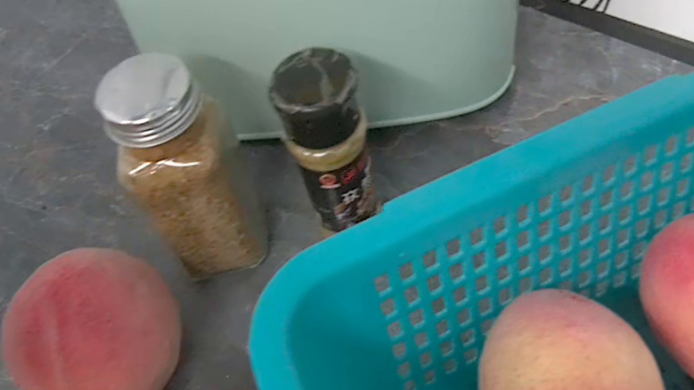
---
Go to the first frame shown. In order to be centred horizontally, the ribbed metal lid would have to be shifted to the right.
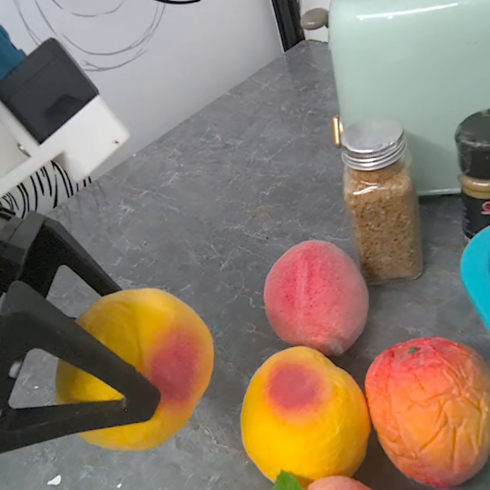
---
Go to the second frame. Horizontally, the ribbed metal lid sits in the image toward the right.
